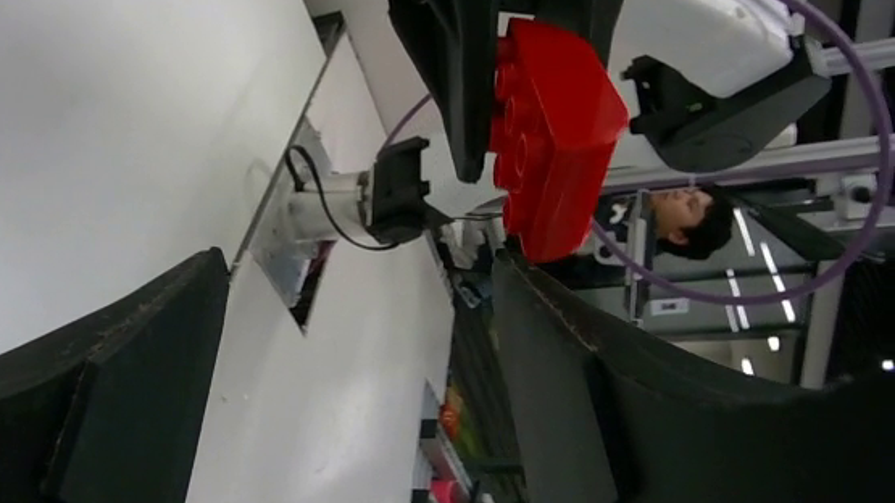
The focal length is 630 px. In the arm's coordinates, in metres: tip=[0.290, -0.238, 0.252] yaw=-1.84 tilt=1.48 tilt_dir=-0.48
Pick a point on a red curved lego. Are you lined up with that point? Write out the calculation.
Red curved lego: at (560, 121)
Going straight down, the gripper lands at: (356, 264)
Gap right in the picture ≈ -0.012 m, ignoring height (the point only appears right of the landing spot because of the viewpoint)
Gap up in the picture ≈ 0.021 m
Picture right, in the arm's axes = (cos(yaw), sin(yaw)) = (cos(-1.84), sin(-1.84)) = (-0.266, -0.964)
Picture up, in the arm's axes = (-sin(yaw), cos(yaw)) = (0.964, -0.266)
Move = gap right · picture right + gap up · picture up = -0.012 · (-0.266, -0.964) + 0.021 · (0.964, -0.266) = (0.023, 0.006) m
New position = tip + move = (0.290, -0.238) + (0.023, 0.006) = (0.313, -0.232) m
Distance to move = √(0.023² + 0.006²) = 0.024 m
Lined up (within 0.02 m)? 0.024 ≥ 0.02, so no
